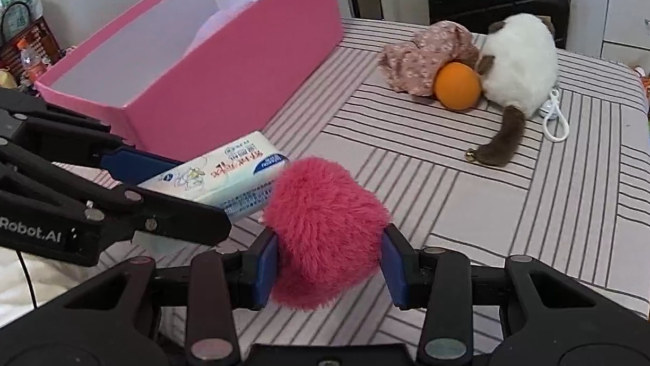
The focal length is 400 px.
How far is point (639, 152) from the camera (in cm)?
25.5
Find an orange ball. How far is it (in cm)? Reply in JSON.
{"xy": [455, 85], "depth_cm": 31.5}
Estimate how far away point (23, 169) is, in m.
0.117
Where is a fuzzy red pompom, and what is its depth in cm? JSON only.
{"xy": [328, 222], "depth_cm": 13.8}
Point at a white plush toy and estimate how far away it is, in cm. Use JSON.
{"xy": [517, 66], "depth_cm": 28.5}
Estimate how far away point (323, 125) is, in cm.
35.5
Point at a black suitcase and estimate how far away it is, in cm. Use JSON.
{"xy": [473, 3], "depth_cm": 83.3}
